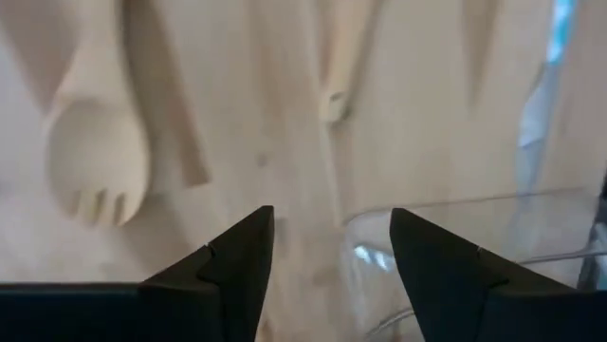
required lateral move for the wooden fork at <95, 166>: left
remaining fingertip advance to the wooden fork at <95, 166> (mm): 93
